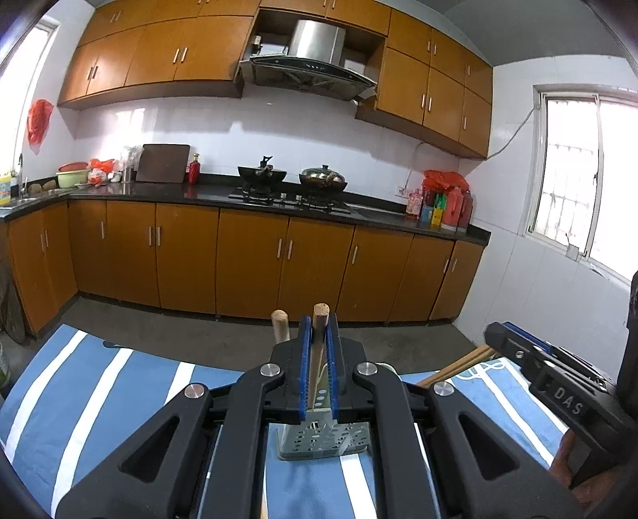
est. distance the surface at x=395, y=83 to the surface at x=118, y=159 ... 2.11 m
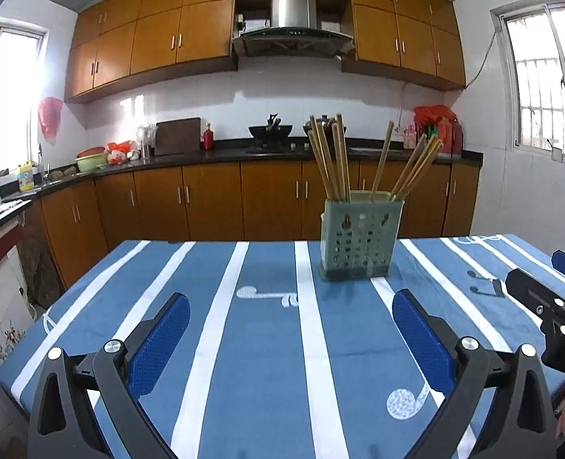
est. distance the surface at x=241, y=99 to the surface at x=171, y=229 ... 1.18 m
